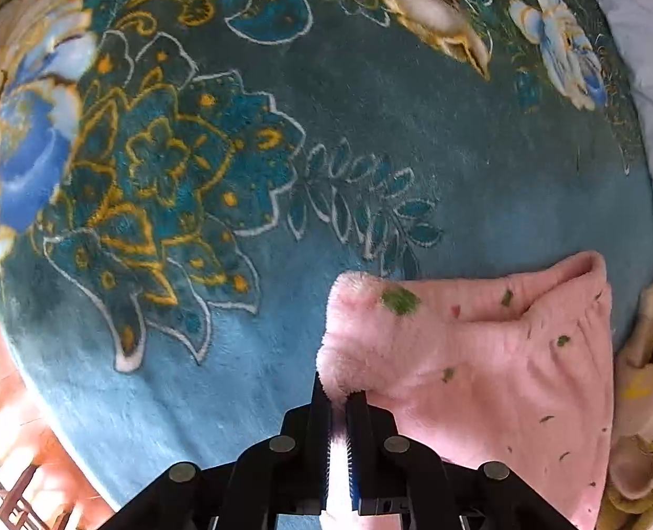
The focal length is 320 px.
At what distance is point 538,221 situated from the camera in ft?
0.801

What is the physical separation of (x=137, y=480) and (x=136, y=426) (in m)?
0.055

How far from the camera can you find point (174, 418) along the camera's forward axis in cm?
17.0

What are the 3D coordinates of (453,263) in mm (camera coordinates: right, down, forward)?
(93, -2, 222)

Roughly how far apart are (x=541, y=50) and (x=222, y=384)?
0.442 meters

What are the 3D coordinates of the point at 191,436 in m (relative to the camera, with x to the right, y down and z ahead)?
(-0.087, 0.109, 0.172)

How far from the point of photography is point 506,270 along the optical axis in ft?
0.774

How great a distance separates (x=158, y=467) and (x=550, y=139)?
0.446 m

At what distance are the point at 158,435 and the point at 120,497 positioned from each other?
9.5 centimetres

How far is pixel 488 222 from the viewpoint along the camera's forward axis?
0.230m

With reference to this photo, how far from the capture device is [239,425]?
178mm

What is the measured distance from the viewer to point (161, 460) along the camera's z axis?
169 mm

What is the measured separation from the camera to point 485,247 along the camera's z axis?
0.230 m

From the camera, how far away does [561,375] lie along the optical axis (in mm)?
211
